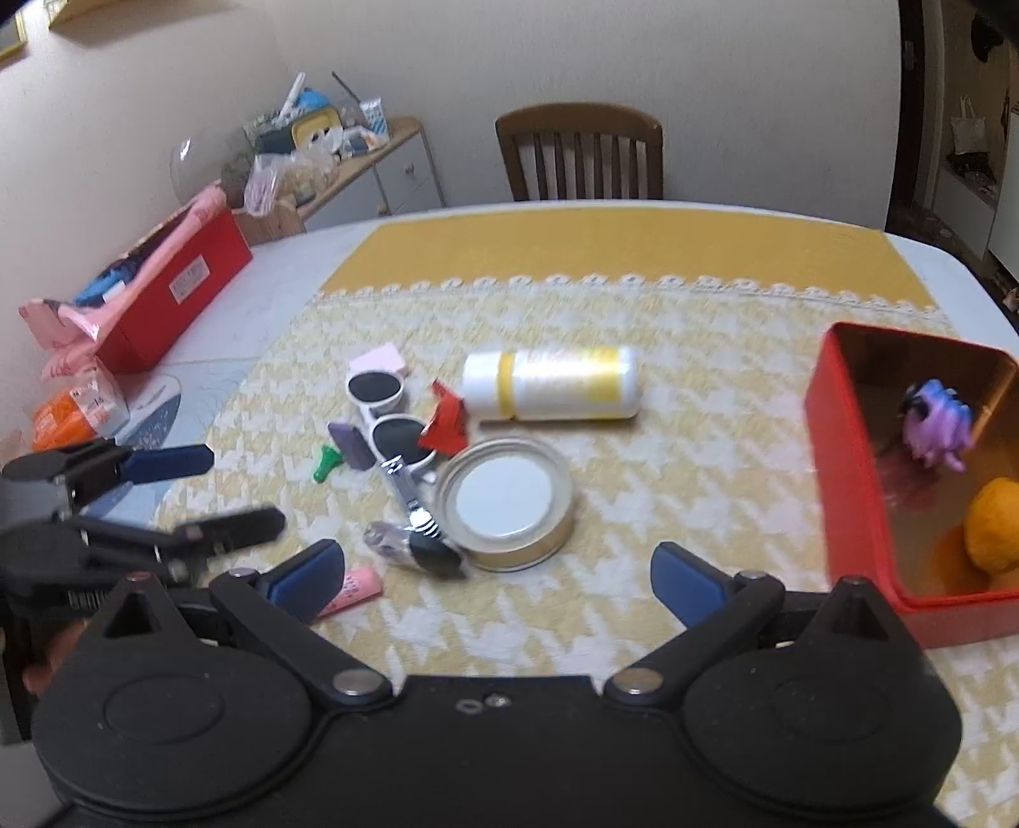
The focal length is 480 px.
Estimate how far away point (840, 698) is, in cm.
4.4
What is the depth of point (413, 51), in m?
0.891
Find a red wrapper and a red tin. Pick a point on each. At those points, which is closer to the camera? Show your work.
Red wrapper: at (446, 421), depth ≈ 30.1 cm
Red tin: at (847, 472), depth ≈ 19.0 cm
Comparison: 19.0 < 30.1
Closer to the camera: red tin
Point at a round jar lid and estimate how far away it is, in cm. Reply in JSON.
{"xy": [507, 504], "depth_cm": 25.2}
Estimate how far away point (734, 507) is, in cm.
24.1
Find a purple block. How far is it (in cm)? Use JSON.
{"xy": [351, 444], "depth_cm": 30.0}
